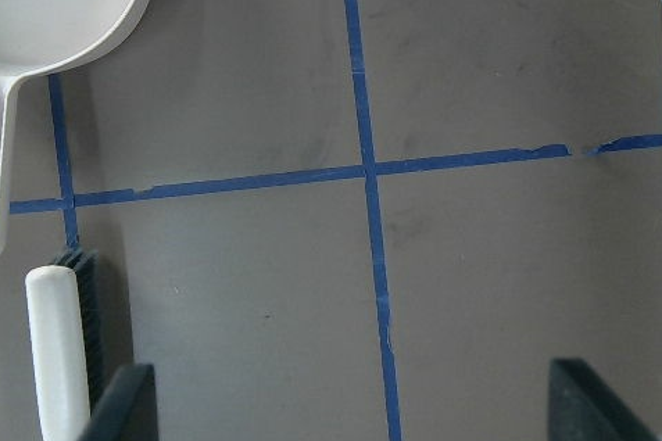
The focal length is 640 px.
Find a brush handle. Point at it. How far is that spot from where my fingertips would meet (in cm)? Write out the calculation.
Where the fingertips would meet: at (350, 379), depth ≈ 16.0 cm
Brush handle: at (53, 296), depth ≈ 46.8 cm
Forward = object depth − fingertip depth = 46.8 − 16.0 = 30.8 cm
Right of the fingertips ≈ -19.6 cm
Down from the fingertips ≈ 5.5 cm
Distance = √(forward² + right² + down²) = √(30.8² + (-19.6)² + 5.5²) = 36.9 cm
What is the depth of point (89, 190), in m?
0.519
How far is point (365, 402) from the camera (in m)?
0.512
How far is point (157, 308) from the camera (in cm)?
52.0
